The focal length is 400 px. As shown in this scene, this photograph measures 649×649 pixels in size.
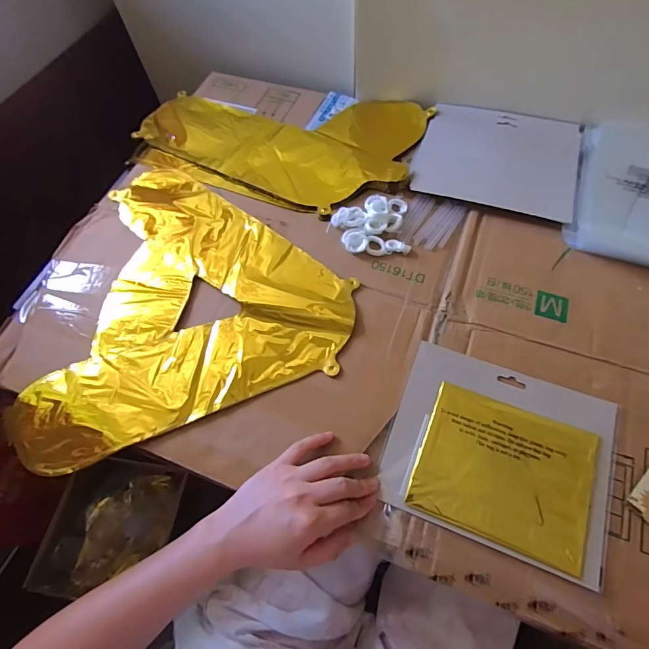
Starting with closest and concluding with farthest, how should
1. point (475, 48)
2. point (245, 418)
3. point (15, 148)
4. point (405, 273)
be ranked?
1. point (245, 418)
2. point (405, 273)
3. point (475, 48)
4. point (15, 148)

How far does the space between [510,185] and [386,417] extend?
343 mm

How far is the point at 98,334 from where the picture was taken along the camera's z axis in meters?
0.462

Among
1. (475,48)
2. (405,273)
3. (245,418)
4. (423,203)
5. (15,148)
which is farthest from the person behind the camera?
(15,148)

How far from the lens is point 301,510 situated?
326mm

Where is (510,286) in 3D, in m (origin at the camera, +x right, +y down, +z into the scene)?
(0.212, -0.043, 0.459)

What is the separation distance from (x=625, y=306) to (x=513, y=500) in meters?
0.254

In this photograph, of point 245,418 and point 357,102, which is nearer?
point 245,418

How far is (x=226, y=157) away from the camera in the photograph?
1.911 feet

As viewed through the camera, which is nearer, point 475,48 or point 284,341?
point 284,341

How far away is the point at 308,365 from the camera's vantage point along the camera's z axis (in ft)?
1.394

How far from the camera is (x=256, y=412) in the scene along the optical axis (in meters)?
0.407

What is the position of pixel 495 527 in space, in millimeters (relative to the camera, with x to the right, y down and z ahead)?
(149, 177, 351)

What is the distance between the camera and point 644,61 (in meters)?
0.524

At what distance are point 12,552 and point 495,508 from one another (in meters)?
1.313

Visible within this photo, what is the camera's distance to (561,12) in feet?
1.732

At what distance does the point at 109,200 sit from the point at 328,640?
24.13 inches

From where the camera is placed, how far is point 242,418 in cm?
40.8

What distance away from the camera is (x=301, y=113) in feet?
2.061

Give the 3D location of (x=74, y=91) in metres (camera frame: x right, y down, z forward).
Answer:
(-0.521, -0.485, 0.838)

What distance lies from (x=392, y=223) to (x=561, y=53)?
357 mm

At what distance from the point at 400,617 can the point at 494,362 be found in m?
0.305

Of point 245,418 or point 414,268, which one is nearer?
point 245,418
